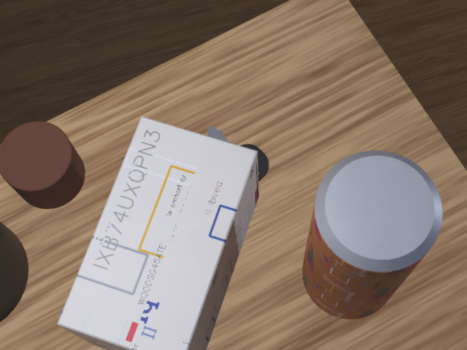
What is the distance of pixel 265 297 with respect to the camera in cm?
44.6

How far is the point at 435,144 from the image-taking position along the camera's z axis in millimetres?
472

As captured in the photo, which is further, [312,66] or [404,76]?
[404,76]

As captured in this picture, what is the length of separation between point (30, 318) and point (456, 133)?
1375mm

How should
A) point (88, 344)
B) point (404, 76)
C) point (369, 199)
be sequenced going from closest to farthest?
point (369, 199)
point (88, 344)
point (404, 76)

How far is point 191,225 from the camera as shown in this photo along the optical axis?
1.250 ft

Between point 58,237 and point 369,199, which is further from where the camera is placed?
point 58,237

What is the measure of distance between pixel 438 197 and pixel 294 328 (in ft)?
0.48

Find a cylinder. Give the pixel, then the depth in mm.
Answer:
[41,165], 439 mm

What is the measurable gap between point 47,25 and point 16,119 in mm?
243

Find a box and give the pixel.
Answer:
(165, 243)

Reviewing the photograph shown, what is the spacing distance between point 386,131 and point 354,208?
0.17 metres

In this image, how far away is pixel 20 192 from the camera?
0.44m

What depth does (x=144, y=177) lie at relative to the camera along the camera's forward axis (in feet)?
1.28

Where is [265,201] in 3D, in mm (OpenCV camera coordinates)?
(19, 16, 464)

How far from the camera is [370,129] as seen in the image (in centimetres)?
47.7

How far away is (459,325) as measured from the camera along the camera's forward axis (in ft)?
1.43

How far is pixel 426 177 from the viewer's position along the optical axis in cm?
32.7

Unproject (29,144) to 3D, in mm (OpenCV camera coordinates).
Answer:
(-116, -17, 444)
